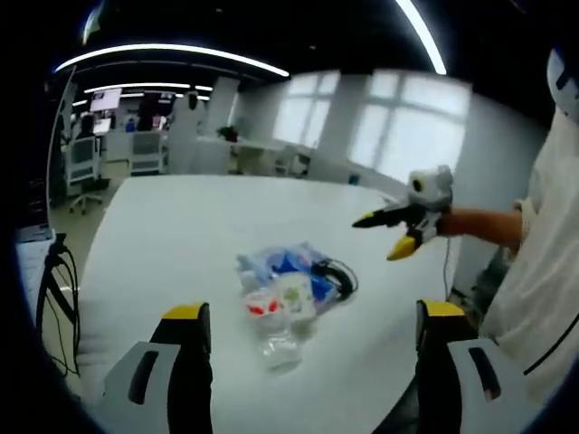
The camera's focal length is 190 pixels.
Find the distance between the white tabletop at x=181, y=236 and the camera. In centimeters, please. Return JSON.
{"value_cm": 42.7}
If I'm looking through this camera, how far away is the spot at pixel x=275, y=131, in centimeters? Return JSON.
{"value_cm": 419.7}
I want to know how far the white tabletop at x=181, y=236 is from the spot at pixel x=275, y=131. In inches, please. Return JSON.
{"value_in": 173.4}
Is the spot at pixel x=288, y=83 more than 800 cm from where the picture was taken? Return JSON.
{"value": false}
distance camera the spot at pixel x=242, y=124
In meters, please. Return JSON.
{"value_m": 5.377}
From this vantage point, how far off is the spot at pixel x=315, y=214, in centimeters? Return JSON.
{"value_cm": 83.7}
